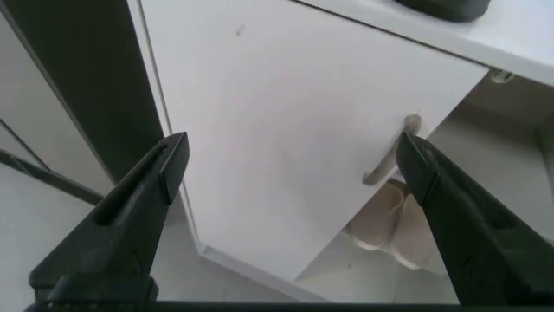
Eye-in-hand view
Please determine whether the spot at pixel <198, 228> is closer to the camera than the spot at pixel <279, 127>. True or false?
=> false
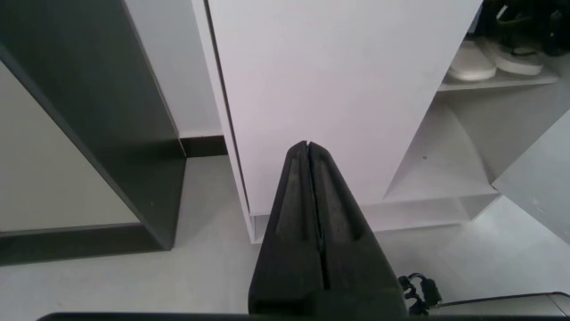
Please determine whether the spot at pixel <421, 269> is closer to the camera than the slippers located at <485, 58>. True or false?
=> false
